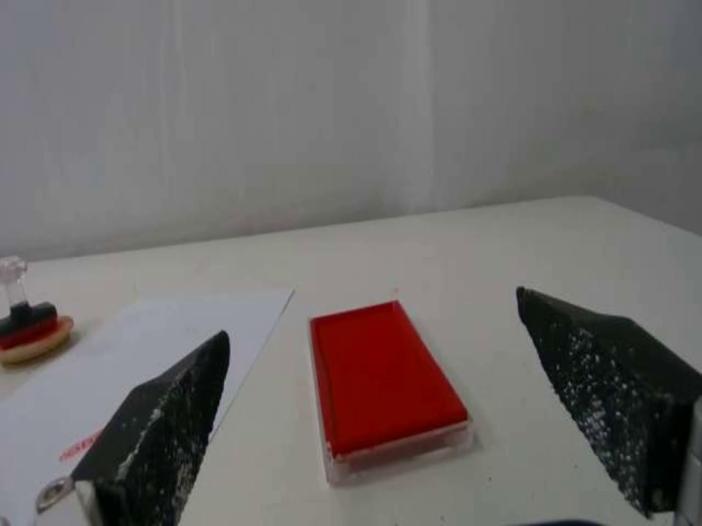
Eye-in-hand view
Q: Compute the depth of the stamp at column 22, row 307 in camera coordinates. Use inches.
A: It's 13 in away.
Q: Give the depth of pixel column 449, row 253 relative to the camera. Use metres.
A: Pixel column 449, row 253 sits about 0.43 m away.
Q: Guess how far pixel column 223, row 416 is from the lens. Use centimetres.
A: Around 24 cm.
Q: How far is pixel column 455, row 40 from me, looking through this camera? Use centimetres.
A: Depth: 52 cm.
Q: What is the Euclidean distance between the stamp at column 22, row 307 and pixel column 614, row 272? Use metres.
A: 0.56 m or so.
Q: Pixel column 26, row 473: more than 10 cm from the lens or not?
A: Yes
